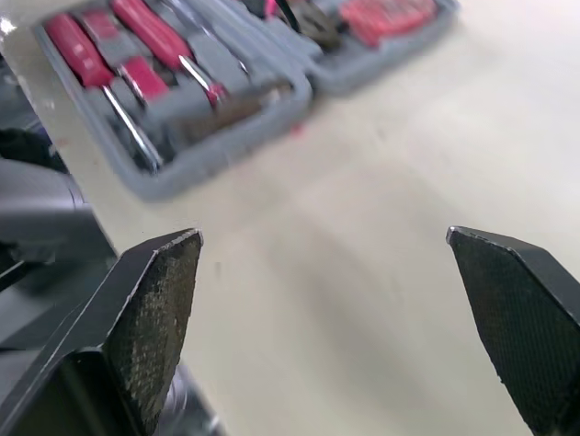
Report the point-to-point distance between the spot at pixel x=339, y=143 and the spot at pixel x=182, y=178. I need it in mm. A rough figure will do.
approximately 91 millimeters
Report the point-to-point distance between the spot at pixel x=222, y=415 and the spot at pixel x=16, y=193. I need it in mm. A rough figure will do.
approximately 347 millimeters
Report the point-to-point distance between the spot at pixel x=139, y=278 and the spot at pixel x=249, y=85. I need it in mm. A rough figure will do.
approximately 187 millimeters
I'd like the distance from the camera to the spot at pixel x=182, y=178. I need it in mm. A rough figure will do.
approximately 193 millimeters
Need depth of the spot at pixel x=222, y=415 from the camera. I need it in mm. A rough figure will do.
approximately 145 millimeters
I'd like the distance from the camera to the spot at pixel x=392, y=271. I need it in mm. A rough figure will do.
approximately 168 millimeters
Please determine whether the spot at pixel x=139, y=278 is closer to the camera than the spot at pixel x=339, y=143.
yes
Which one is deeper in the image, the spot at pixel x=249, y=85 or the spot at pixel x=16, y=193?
the spot at pixel x=16, y=193
